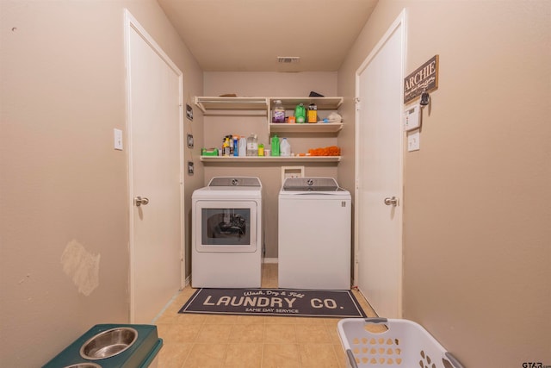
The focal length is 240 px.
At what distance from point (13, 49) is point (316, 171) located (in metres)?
2.70

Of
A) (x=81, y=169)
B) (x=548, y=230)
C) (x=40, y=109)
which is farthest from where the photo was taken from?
(x=81, y=169)

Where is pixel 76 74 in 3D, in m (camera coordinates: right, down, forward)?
(-0.89, -0.49, 1.08)

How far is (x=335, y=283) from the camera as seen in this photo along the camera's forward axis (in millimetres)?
2352

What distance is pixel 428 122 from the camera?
124cm

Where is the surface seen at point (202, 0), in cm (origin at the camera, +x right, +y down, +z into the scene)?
(-55, -139, 183)

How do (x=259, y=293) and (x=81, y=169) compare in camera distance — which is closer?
(x=81, y=169)

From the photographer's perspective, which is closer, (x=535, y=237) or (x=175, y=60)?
(x=535, y=237)

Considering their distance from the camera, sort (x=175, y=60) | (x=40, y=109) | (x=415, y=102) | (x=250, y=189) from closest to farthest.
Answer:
(x=40, y=109), (x=415, y=102), (x=175, y=60), (x=250, y=189)

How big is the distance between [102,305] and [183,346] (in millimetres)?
621

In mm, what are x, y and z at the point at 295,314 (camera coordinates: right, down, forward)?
(162, 1046, 1939)

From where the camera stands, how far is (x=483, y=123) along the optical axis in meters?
0.90

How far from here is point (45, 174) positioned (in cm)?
93

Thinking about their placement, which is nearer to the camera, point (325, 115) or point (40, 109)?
point (40, 109)

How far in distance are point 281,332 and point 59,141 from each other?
5.63ft

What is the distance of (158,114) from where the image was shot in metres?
1.91

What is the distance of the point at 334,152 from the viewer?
9.57 ft

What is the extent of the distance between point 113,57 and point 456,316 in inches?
83.8

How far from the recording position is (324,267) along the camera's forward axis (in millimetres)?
2348

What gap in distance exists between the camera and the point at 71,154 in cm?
106

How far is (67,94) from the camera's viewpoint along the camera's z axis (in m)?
1.04

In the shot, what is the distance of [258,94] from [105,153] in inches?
84.5

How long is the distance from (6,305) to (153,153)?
1.21 metres
